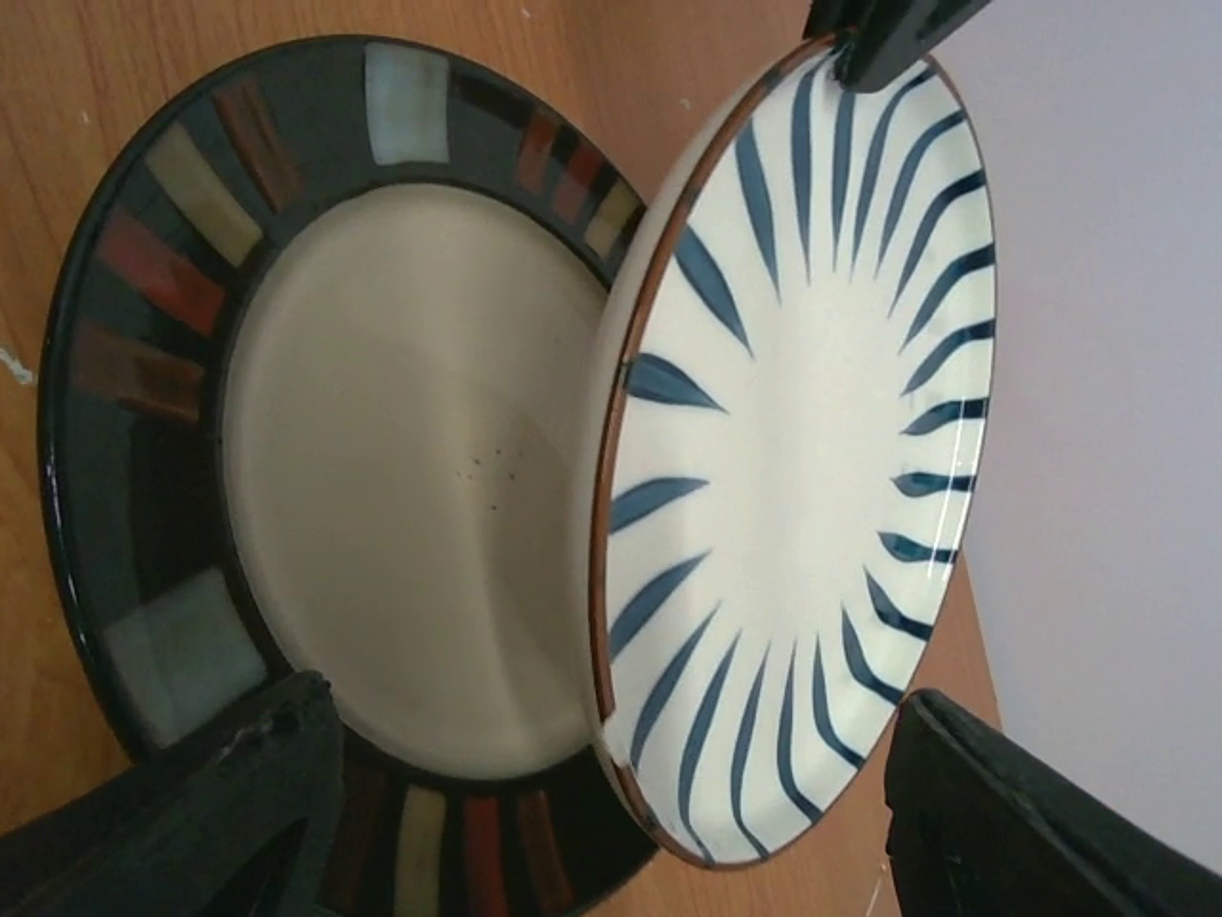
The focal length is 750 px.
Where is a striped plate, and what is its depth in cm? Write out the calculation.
Position in the image: (795, 348)
Opposite edges: (716, 864), (839, 87)
Size in the image = sqrt((839 - 716)**2 + (864 - 87)**2) = 787 px
True size ~ 18.0 cm
Distance from the camera = focal length * true size / size in the image = 750 * 18.0 / 787 = 17.2 cm
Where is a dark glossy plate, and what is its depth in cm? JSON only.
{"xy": [260, 148], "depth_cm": 15.6}
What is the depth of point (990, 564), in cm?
57.1
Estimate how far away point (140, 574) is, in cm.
12.5
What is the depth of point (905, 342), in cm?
22.6
